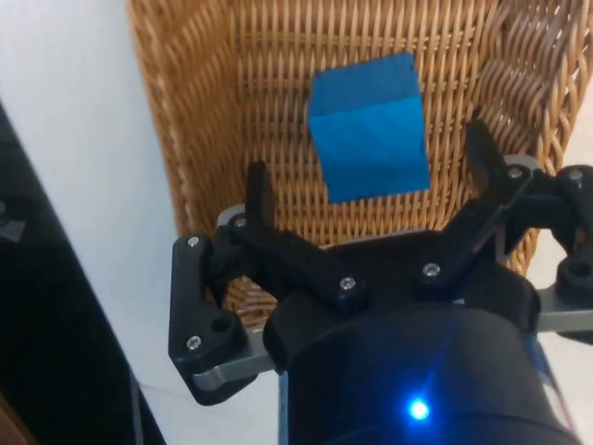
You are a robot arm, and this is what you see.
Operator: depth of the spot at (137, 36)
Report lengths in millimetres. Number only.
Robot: 232
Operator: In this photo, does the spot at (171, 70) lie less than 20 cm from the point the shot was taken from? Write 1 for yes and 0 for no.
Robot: 0
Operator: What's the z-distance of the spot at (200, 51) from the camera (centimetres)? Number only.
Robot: 25.9
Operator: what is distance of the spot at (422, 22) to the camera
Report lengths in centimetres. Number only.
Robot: 26.9
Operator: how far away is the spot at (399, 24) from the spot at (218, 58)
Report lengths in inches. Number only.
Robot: 3.5
